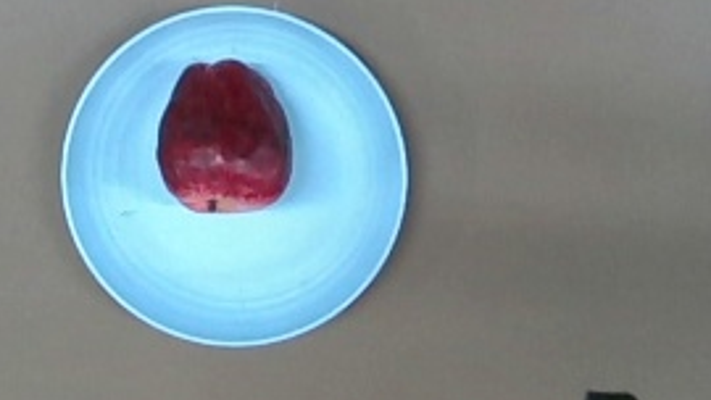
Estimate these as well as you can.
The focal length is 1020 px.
[request] What's the minimum gripper opening that fits around the blue plate, in centimeters?
[reply] 19.9 cm.
[request] So how far away from us is the blue plate in this picture, in centimeters?
[reply] 60.9 cm.
[request] I'm about to grab the dark red apple. How wide is it, in centimeters?
[reply] 6.9 cm.
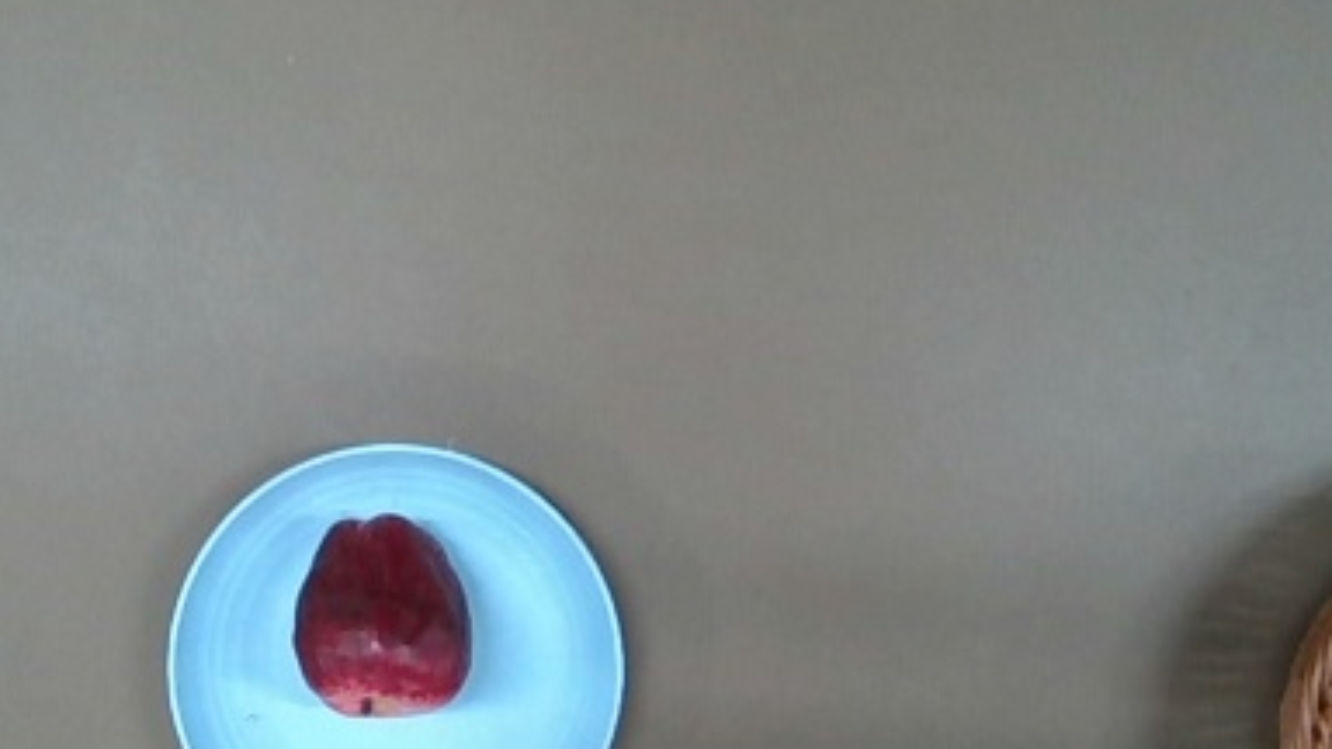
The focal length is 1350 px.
[request] So how far away from us is the dark red apple @ column 379, row 629 in this picture, in centimeters?
[reply] 53.6 cm.
